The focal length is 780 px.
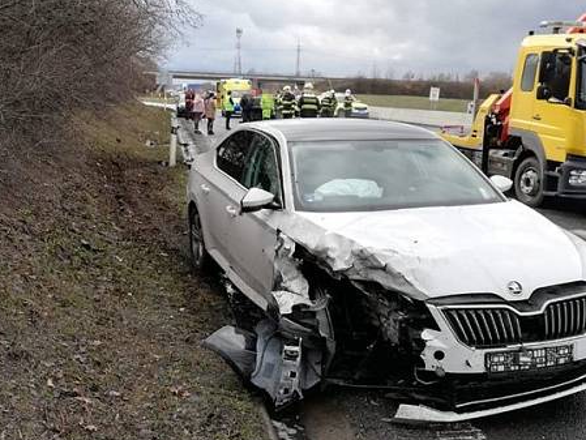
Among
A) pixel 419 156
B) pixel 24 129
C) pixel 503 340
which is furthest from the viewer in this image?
pixel 24 129

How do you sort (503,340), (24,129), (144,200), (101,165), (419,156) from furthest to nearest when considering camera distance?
(101,165) → (144,200) → (24,129) → (419,156) → (503,340)

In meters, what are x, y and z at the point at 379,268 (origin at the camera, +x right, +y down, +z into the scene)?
(0.48, 0.27, 4.40)

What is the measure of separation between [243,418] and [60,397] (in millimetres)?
1017

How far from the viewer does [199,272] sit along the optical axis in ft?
25.3

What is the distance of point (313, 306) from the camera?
178 inches

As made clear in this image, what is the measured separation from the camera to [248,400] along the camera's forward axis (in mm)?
4591

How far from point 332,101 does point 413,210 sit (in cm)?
2264

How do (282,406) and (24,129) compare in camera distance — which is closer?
(282,406)

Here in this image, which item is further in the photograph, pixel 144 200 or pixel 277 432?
pixel 144 200

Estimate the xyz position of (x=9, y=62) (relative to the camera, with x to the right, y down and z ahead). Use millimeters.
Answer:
(-2802, -1558, 7676)

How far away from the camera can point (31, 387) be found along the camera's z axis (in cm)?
420

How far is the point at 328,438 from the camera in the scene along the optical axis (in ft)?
14.6

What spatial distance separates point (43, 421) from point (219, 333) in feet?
4.56

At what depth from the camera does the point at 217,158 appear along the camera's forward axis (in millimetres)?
7719

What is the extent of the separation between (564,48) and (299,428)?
8.66 m

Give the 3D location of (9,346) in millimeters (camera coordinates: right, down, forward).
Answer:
(-1702, 761, 4578)

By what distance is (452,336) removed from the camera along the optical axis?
4209 millimetres

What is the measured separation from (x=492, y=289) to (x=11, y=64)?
5490 mm

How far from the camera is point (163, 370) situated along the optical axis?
491cm

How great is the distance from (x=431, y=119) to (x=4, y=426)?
43661 millimetres

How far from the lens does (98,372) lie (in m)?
4.66

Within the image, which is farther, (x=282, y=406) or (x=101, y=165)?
(x=101, y=165)
